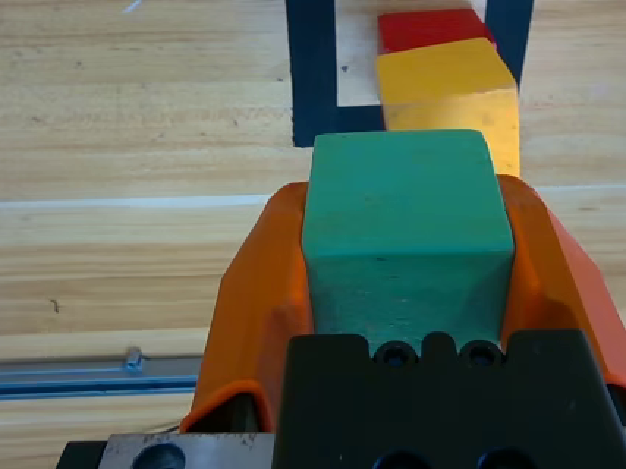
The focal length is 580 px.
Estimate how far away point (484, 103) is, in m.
0.17
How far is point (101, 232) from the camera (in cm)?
29.0
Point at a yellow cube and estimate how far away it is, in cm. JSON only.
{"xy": [455, 84], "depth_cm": 17.6}
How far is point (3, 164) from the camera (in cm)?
26.6
